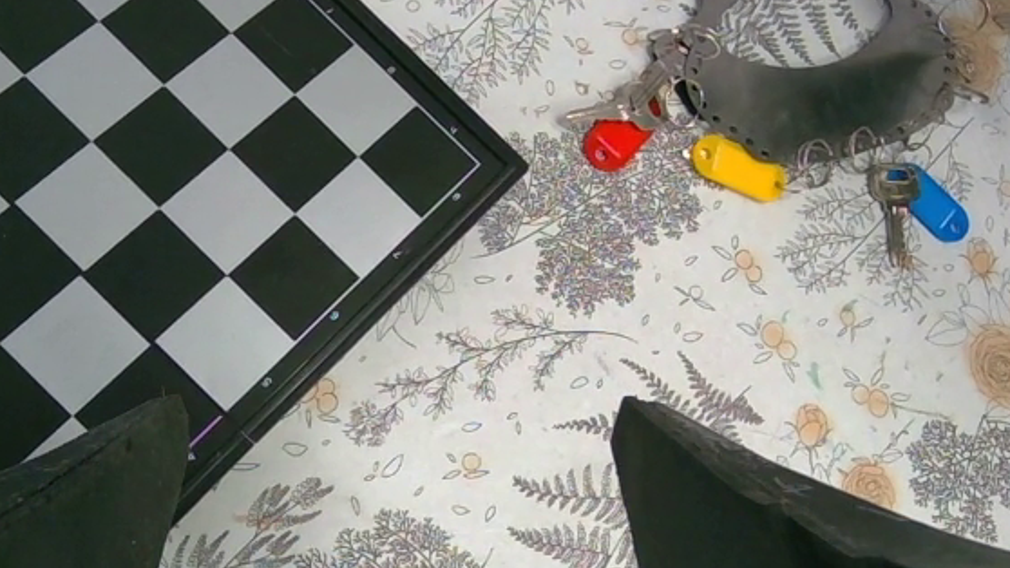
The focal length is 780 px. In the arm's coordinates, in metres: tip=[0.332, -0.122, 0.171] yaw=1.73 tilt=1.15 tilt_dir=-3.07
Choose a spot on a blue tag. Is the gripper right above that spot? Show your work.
Blue tag: pixel (938, 214)
Where the gripper would land: (319, 475)
Offset right in the image ≈ 0.303 m
Offset up in the image ≈ 0.134 m
Image right, in the arm's axes = (cos(yaw), sin(yaw)) = (cos(1.73), sin(1.73)) = (-0.159, 0.987)
Image up, in the arm's axes = (-sin(yaw), cos(yaw)) = (-0.987, -0.159)
Move = offset right × image right + offset up × image up = 0.303 × (-0.159, 0.987) + 0.134 × (-0.987, -0.159) = (-0.180, 0.278) m
New position = tip + move = (0.332, -0.122) + (-0.180, 0.278) = (0.152, 0.156) m
Length of the move = √((-0.180)² + 0.278²) = 0.331 m
Lined up (within 0.02 m)? 0.331 ≥ 0.02, so no
